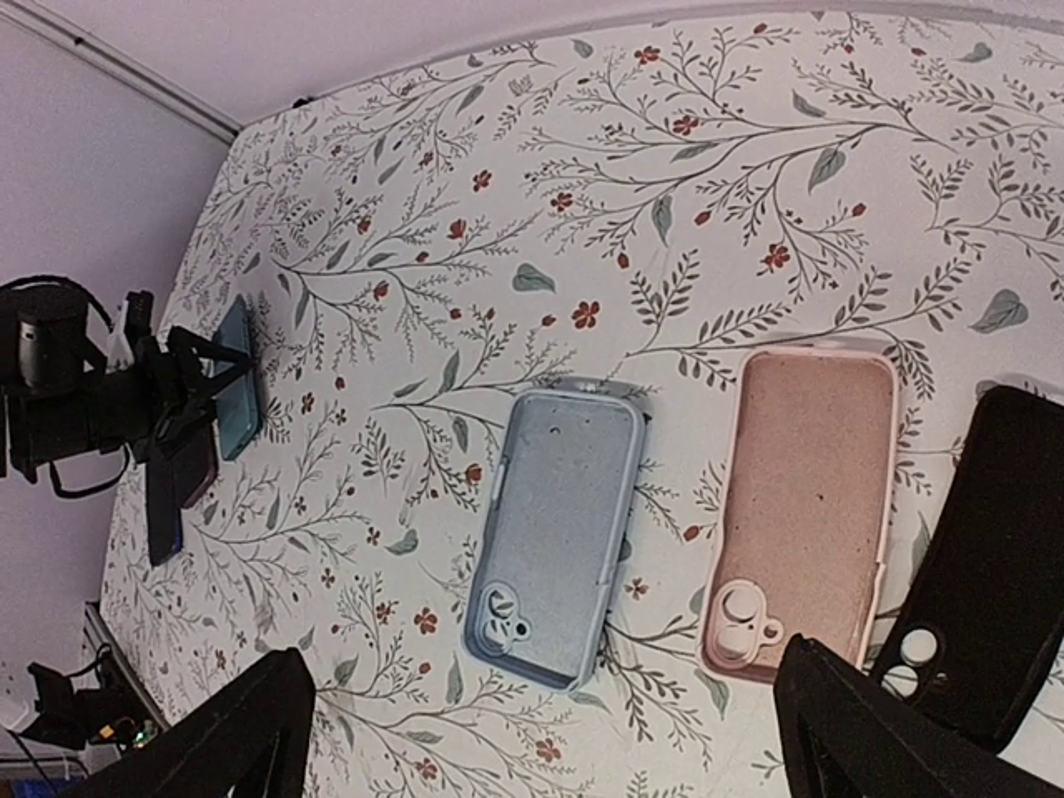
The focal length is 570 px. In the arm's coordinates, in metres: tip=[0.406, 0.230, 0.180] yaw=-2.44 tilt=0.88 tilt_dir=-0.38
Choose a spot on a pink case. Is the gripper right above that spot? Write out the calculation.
Pink case: at (810, 466)
Spot straight below the gripper: (726, 609)
Error right in the image ≈ 0.043 m
Error up in the image ≈ 0.060 m
Image right, in the arm's axes = (cos(yaw), sin(yaw)) = (cos(-2.44), sin(-2.44)) = (-0.764, -0.645)
Image up, in the arm's axes = (-sin(yaw), cos(yaw)) = (0.645, -0.764)
Move = error right * image right + error up * image up = 0.043 * (-0.764, -0.645) + 0.060 * (0.645, -0.764) = (0.006, -0.074) m
Goal = tip + move = (0.406, 0.230) + (0.006, -0.074) = (0.412, 0.156) m
Length of the move = sqrt(0.006^2 + (-0.074)^2) = 0.074 m
Lined up (within 0.02 m)? 0.074 >= 0.02, so no
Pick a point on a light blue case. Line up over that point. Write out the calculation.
Light blue case: at (562, 486)
Spot straight below the gripper: (726, 609)
Error right in the image ≈ -0.081 m
Error up in the image ≈ 0.066 m
Image right, in the arm's axes = (cos(yaw), sin(yaw)) = (cos(-2.44), sin(-2.44)) = (-0.764, -0.645)
Image up, in the arm's axes = (-sin(yaw), cos(yaw)) = (0.645, -0.764)
Move = error right * image right + error up * image up = -0.081 * (-0.764, -0.645) + 0.066 * (0.645, -0.764) = (0.104, 0.002) m
Goal = tip + move = (0.406, 0.230) + (0.104, 0.002) = (0.510, 0.232) m
Length of the move = sqrt(0.104^2 + 0.002^2) = 0.104 m
Lined up to begin with (within 0.02 m)? 0.104 >= 0.02, so no
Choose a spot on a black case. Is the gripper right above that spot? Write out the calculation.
Black case: at (988, 586)
Spot straight below the gripper: (726, 609)
Error right in the image ≈ 0.119 m
Error up in the image ≈ -0.004 m
Image right, in the arm's axes = (cos(yaw), sin(yaw)) = (cos(-2.44), sin(-2.44)) = (-0.764, -0.645)
Image up, in the arm's axes = (-sin(yaw), cos(yaw)) = (0.645, -0.764)
Move = error right * image right + error up * image up = 0.119 * (-0.764, -0.645) + (-0.004) * (0.645, -0.764) = (-0.093, -0.074) m
Goal = tip + move = (0.406, 0.230) + (-0.093, -0.074) = (0.313, 0.156) m
Length of the move = sqrt((-0.093)^2 + (-0.074)^2) = 0.119 m
Lined up (within 0.02 m)? 0.119 >= 0.02, so no
